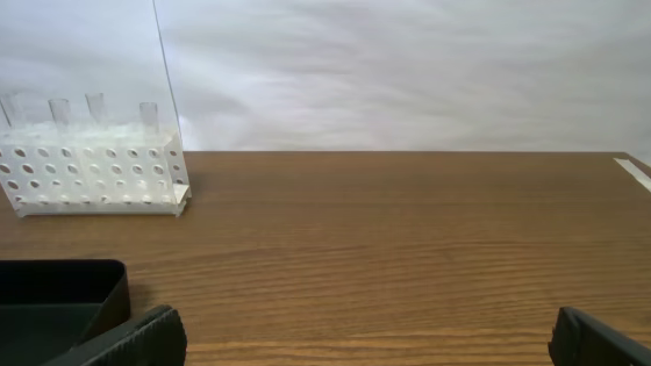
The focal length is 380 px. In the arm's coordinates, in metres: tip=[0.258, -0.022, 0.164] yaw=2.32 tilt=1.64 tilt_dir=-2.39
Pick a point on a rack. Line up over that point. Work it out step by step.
Rack: at (92, 172)
Where the gripper would land: below the image
Error right in the image: about -0.315 m
Error up in the image: about 0.286 m
Image right, in the arm's axes = (cos(yaw), sin(yaw)) = (cos(2.32), sin(2.32)) = (-0.681, 0.732)
Image up, in the arm's axes = (-sin(yaw), cos(yaw)) = (-0.732, -0.681)
Move = error right * image right + error up * image up = -0.315 * (-0.681, 0.732) + 0.286 * (-0.732, -0.681) = (0.005, -0.425) m
Target = tip + move = (0.258, -0.022) + (0.005, -0.425) = (0.263, -0.447) m
Distance to move = sqrt(0.005^2 + (-0.425)^2) = 0.425 m
Lined up already (within 0.02 m)? 0.425 >= 0.02, so no
